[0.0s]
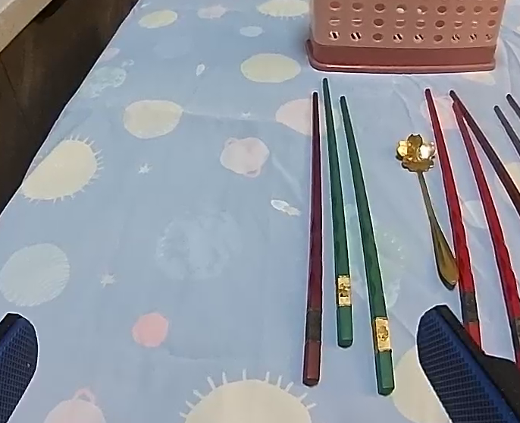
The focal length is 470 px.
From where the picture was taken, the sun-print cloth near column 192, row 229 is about 28cm away.
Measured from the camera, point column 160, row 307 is 24cm away.
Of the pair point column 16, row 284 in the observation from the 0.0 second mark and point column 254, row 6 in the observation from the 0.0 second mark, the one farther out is point column 254, row 6 in the observation from the 0.0 second mark.
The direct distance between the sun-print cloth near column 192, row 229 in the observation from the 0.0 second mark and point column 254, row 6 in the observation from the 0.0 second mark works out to 33cm.
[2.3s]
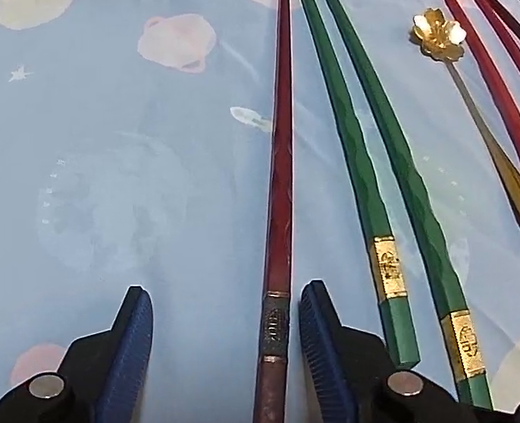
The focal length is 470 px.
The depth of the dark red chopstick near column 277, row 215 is 14cm.
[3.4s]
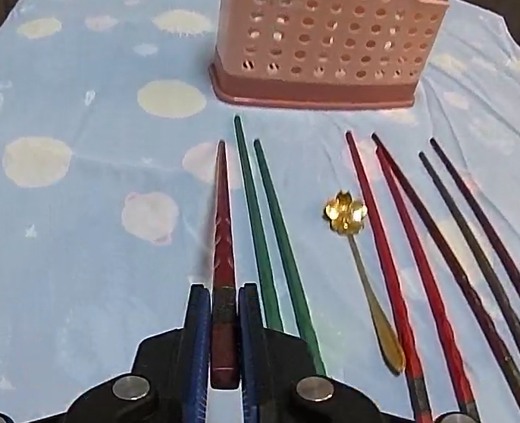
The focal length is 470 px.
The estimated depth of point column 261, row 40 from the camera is 32cm.
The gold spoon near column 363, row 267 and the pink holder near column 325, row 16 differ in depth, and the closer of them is the gold spoon.
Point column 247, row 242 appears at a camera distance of 27cm.
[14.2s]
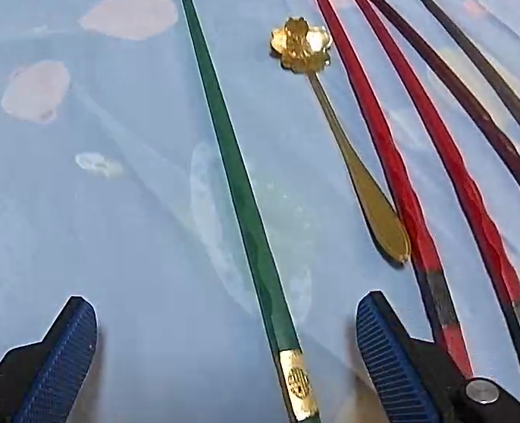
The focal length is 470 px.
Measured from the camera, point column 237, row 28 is 21cm away.
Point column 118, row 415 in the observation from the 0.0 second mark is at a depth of 20cm.
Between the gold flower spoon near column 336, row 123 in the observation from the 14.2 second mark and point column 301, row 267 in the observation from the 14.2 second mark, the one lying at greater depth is the gold flower spoon near column 336, row 123 in the observation from the 14.2 second mark.
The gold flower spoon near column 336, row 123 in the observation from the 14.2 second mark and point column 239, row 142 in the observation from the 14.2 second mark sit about 4cm from each other.
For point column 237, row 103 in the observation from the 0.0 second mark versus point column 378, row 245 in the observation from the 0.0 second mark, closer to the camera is point column 378, row 245 in the observation from the 0.0 second mark.
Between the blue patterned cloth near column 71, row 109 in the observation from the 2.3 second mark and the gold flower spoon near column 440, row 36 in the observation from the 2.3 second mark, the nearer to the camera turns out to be the blue patterned cloth.
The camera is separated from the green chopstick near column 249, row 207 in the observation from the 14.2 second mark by 16cm.
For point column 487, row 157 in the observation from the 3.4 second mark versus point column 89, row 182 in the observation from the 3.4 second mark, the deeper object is point column 487, row 157 in the observation from the 3.4 second mark.
